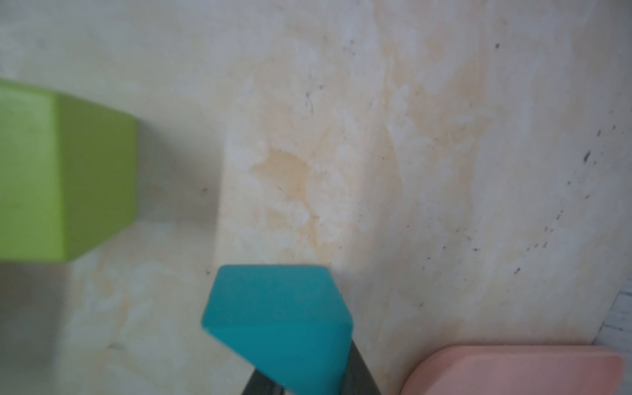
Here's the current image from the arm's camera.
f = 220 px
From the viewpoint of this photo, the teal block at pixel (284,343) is 6 centimetres away.
